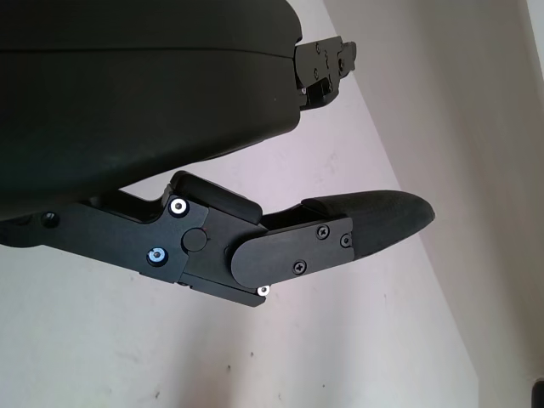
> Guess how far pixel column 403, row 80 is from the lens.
499 millimeters
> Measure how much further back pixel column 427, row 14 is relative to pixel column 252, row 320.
191 millimeters
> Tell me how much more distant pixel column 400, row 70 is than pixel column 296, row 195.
156 millimeters
